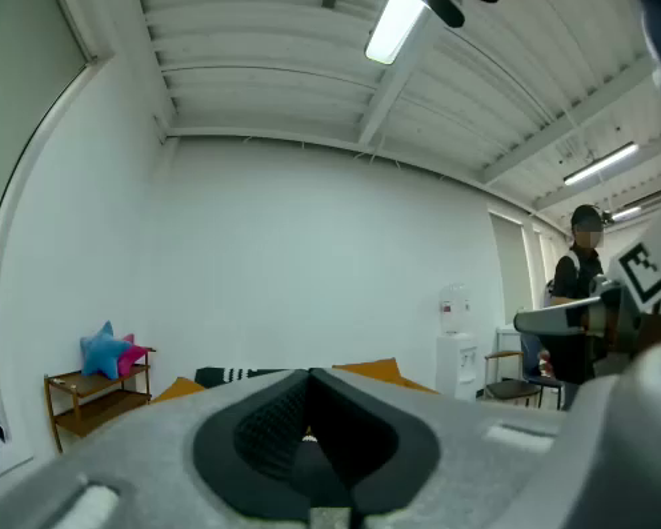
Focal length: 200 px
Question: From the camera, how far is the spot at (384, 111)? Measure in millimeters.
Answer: Its depth is about 1425 mm.

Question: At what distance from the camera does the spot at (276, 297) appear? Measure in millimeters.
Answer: That's 1443 mm.

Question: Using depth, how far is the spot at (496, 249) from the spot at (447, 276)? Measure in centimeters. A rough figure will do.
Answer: Just about 117 cm.

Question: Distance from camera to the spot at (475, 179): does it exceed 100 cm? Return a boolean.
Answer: True

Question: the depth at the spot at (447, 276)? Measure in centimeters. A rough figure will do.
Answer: Depth: 197 cm.

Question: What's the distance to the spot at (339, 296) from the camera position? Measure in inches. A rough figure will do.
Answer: Looks like 62 in.

